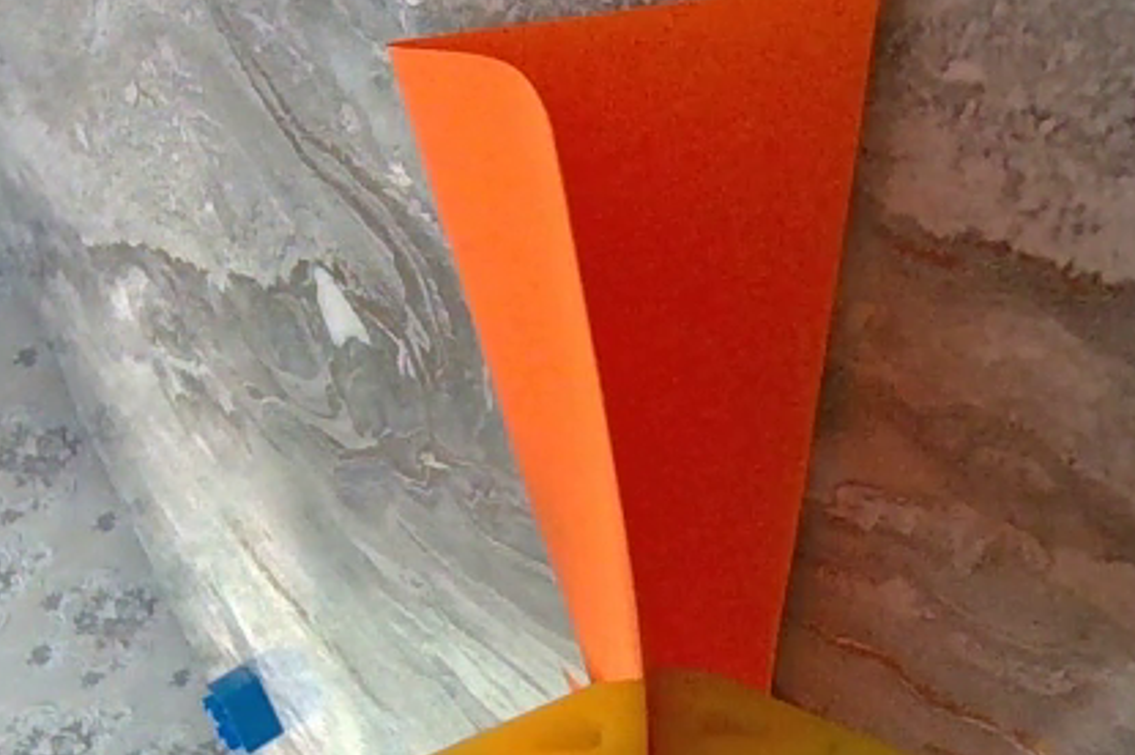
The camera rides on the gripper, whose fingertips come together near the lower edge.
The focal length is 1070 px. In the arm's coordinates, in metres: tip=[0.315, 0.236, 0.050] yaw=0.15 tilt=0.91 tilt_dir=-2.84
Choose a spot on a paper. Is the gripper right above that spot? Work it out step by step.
Paper: pixel (704, 272)
Going straight down, the gripper lands at: (907, 547)
Error right in the picture ≈ -0.011 m
Error up in the picture ≈ 0.035 m
Picture right, in the arm's axes = (cos(yaw), sin(yaw)) = (cos(0.15), sin(0.15)) = (0.989, 0.149)
Picture up, in the arm's axes = (-sin(yaw), cos(yaw)) = (-0.149, 0.989)
Move = error right × picture right + error up × picture up = -0.011 × (0.989, 0.149) + 0.035 × (-0.149, 0.989) = (-0.016, 0.033) m
Target = tip + move = (0.315, 0.236) + (-0.016, 0.033) = (0.299, 0.269) m
Distance to move = √((-0.016)² + 0.033²) = 0.037 m
Lined up (within 0.02 m)? 0.037 ≥ 0.02, so no
